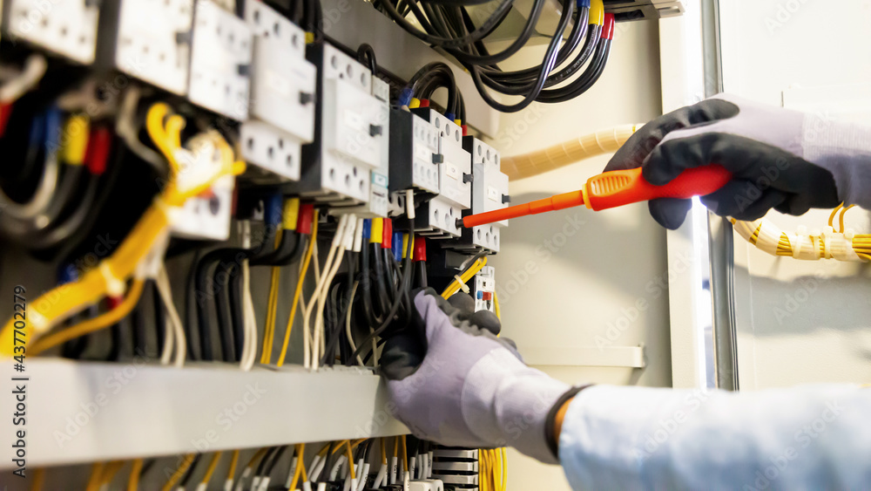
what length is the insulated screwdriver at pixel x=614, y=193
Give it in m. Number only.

0.194

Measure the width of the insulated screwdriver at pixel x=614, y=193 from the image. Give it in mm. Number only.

25

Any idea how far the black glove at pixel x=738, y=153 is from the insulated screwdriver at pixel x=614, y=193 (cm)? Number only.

8.8

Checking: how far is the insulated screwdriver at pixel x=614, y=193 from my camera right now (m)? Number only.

0.598

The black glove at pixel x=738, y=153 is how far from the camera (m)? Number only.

0.558

